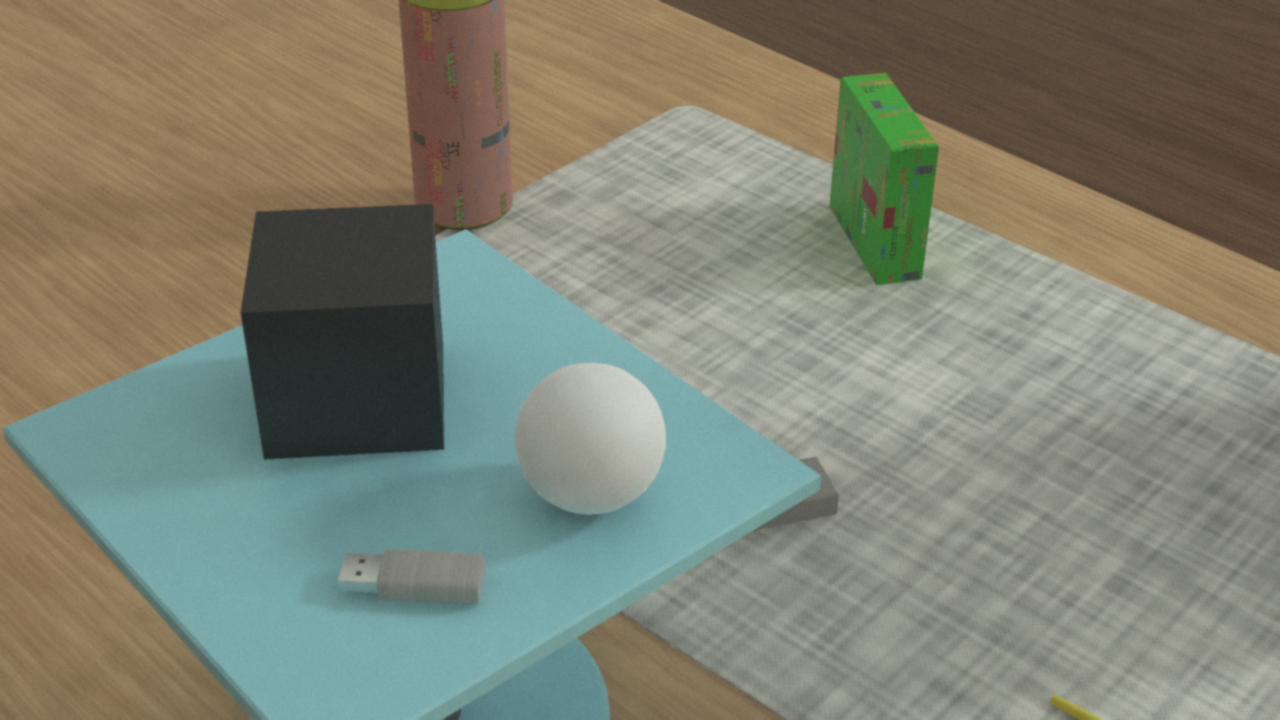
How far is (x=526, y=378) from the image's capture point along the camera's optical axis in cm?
59.7

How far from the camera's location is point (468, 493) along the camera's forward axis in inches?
21.58

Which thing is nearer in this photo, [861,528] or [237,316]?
[861,528]

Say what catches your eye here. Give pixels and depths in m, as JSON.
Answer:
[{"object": "ball", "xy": [590, 438], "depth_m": 0.510}, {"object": "box", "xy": [883, 178], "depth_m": 0.848}]

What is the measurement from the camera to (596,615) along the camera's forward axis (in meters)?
0.51

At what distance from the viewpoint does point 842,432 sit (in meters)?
0.79

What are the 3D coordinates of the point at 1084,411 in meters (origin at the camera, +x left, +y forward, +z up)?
(-0.206, 0.799, -0.024)

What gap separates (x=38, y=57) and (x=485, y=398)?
2.046ft

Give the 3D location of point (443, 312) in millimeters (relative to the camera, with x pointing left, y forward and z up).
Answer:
(72, 628, 17)

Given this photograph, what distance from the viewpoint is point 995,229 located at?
3.045 feet

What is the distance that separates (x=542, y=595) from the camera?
51.2 centimetres

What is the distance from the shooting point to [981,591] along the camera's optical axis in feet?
2.31

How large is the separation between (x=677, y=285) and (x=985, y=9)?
207.4 centimetres

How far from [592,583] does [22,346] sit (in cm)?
43.5

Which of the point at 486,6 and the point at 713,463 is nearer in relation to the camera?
the point at 713,463

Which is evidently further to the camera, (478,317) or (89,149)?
(89,149)

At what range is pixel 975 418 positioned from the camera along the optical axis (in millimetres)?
794

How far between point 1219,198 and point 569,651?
1.89m
